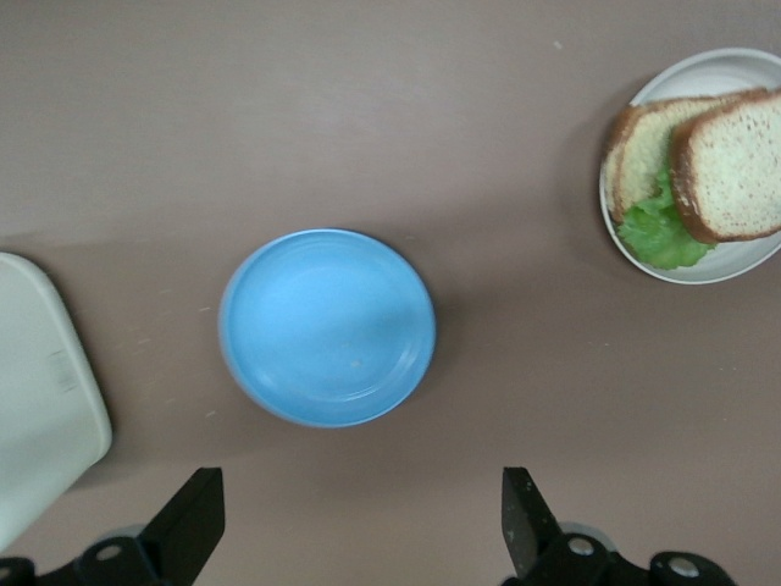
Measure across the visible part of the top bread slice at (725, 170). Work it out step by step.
Actual size ≈ 10.4 cm
Edges: (725, 106), (725, 241)
Size in pixels = 241 - 106 = 135 px
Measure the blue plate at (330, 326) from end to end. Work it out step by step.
Actual size ≈ 20.3 cm
Edges: (220, 328), (435, 328)
Size in pixels = 435 - 220 = 215 px
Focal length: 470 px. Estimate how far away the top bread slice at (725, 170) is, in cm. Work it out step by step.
Distance from the camera = focal length · actual size / size in pixels = 470 · 10.4 / 135 = 36.2 cm
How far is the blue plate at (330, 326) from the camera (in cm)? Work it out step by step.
Distance from the camera = focal length · actual size / size in pixels = 470 · 20.3 / 215 = 44.4 cm
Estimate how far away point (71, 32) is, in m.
0.393
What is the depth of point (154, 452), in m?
0.508
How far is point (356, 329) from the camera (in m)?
0.467
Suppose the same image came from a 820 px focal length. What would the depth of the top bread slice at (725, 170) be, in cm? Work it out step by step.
Distance from the camera = focal length · actual size / size in pixels = 820 · 10.4 / 135 = 63.2 cm
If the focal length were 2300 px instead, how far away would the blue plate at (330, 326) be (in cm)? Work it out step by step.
Distance from the camera = focal length · actual size / size in pixels = 2300 · 20.3 / 215 = 217.2 cm
